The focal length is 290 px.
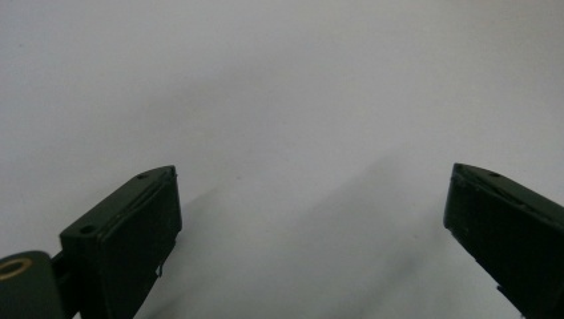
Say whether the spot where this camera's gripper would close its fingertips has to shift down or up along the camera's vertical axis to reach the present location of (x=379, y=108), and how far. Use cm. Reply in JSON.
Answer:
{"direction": "up", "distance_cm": 3.2}

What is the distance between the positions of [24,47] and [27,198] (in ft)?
0.266

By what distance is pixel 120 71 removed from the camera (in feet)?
0.447

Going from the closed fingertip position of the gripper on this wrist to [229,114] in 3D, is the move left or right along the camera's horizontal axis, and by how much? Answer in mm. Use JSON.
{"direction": "left", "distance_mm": 33}

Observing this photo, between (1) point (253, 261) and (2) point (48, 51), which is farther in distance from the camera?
(2) point (48, 51)

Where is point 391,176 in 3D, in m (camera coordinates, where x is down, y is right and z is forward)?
(0.007, 0.047, 0.123)

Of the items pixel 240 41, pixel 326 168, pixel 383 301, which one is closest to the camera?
pixel 383 301

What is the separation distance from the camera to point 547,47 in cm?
16.9

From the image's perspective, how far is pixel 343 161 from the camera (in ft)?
0.408

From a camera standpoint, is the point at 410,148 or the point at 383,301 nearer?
the point at 383,301

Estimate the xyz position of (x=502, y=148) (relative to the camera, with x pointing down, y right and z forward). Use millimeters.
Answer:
(-5, 103, 134)

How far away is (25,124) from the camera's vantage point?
120 millimetres

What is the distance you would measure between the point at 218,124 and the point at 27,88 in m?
0.087

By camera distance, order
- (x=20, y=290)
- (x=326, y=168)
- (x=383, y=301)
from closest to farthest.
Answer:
(x=20, y=290), (x=383, y=301), (x=326, y=168)

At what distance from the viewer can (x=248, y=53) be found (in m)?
0.148

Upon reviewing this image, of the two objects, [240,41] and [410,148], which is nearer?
[410,148]

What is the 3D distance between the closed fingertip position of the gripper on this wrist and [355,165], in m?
0.025

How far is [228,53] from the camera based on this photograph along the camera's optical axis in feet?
0.481

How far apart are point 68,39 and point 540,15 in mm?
276

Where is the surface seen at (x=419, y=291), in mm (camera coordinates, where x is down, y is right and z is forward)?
(47, 49, 103)

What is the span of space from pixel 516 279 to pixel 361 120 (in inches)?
3.33

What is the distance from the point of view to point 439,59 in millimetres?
158

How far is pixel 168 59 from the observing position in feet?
0.465

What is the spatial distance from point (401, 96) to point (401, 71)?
0.017m

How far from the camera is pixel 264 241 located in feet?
0.350

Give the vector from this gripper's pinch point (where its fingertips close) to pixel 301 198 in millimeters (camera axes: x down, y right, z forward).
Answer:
(8, -2, 2)

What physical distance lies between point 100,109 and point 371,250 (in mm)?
128
